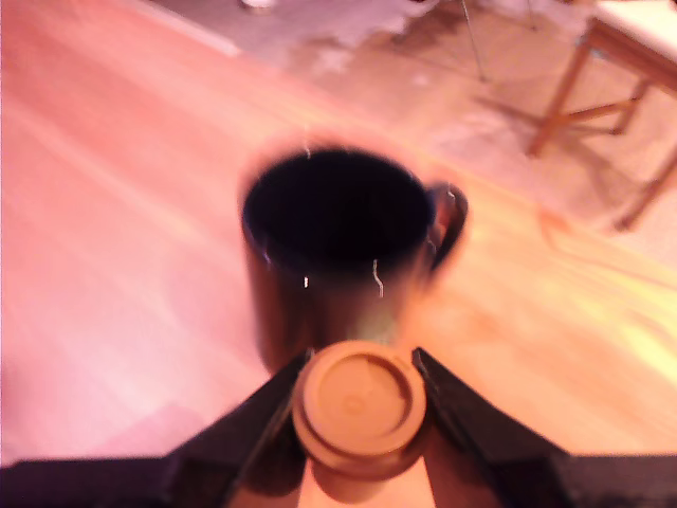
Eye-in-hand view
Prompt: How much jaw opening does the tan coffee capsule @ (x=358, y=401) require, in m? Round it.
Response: 0.03 m

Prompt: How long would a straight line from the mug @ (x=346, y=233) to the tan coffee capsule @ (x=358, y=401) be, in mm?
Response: 149 mm

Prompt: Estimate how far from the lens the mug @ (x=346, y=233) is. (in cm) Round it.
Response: 24 cm

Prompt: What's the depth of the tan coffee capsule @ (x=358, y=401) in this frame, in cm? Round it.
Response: 10 cm

